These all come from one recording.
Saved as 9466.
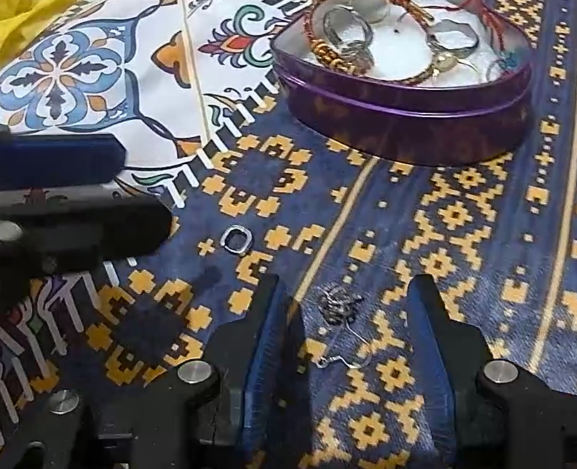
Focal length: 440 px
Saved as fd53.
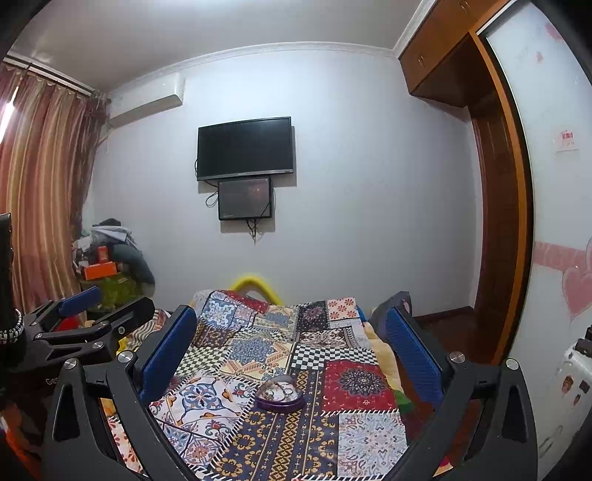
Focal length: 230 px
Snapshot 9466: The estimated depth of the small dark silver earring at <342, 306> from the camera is 130 millimeters.
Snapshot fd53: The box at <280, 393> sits 415 millimeters from the camera.
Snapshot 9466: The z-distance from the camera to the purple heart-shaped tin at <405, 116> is 135 millimeters.
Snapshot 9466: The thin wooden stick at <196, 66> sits 209 millimeters from the camera.
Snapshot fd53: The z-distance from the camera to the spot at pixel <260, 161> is 1550 millimeters.
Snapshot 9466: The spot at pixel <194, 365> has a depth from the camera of 83 millimeters.
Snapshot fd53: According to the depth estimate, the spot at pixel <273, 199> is 1643 millimeters from the camera.
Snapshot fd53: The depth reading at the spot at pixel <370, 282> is 1694 millimeters.
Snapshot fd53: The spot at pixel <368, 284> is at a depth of 1696 millimeters.
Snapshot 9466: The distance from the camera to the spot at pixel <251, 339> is 94 millimeters.
